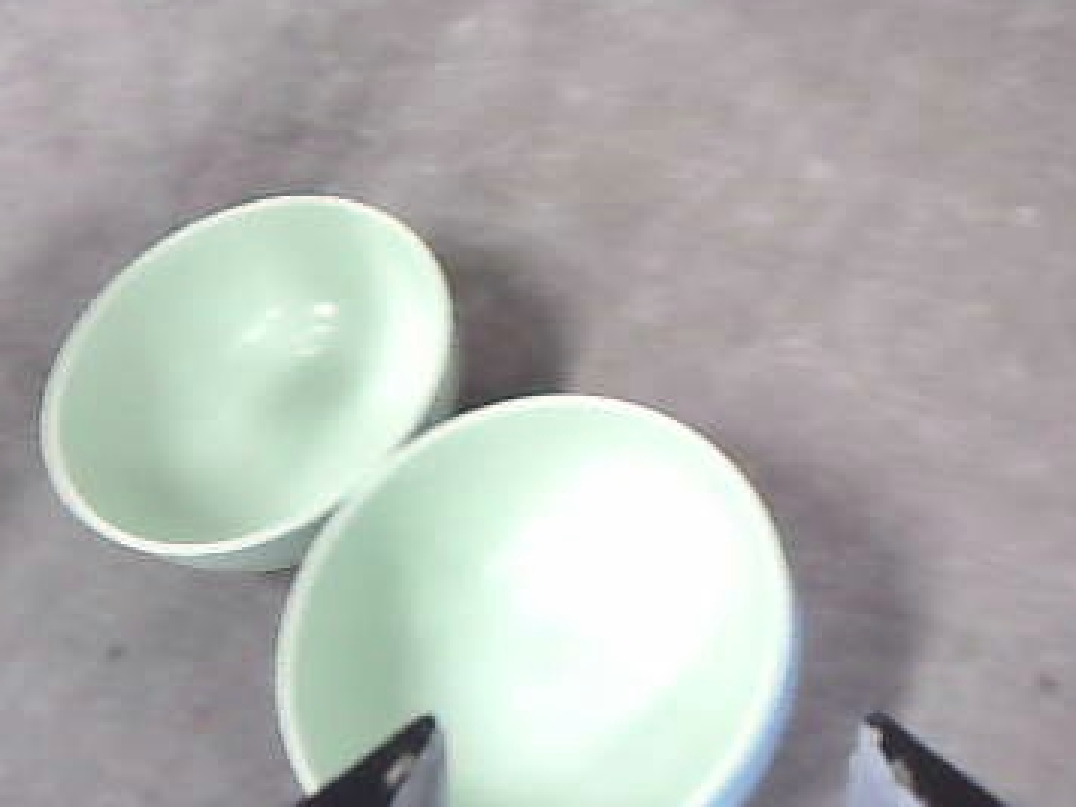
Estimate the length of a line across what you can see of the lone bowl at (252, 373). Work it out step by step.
True size ≈ 13.7 cm
Edge pixels: (94, 531), (399, 225)
Apparent size = √((399 − 94)² + (531 − 225)²) = 432 px
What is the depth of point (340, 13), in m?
0.588
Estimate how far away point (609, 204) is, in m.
0.503
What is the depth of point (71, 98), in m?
0.601
